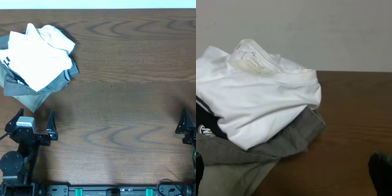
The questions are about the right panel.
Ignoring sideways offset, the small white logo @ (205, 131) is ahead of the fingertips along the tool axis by 132 mm.
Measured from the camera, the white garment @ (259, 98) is 260 mm away.
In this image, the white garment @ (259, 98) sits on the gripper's left.
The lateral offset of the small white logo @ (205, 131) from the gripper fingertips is 115 mm left.
